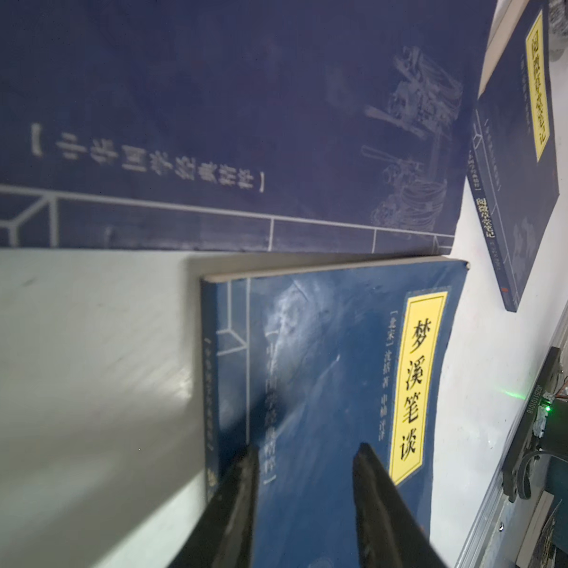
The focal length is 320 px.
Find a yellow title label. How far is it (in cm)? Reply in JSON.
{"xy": [421, 324], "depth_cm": 15.3}
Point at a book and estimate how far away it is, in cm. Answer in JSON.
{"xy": [323, 344], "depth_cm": 11.1}
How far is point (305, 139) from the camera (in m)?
0.089
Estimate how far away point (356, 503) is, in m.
0.091
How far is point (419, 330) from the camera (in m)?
0.153
